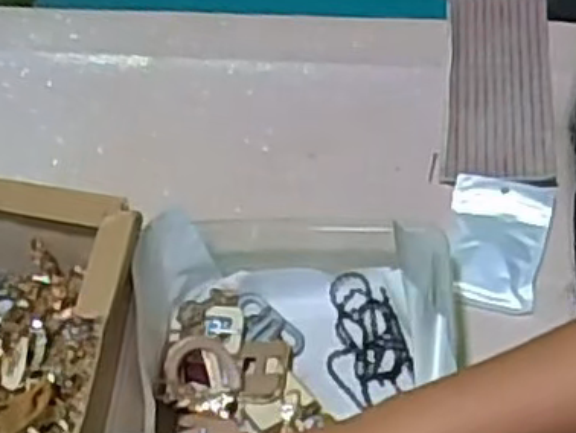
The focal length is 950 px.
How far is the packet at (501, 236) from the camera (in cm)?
65.1
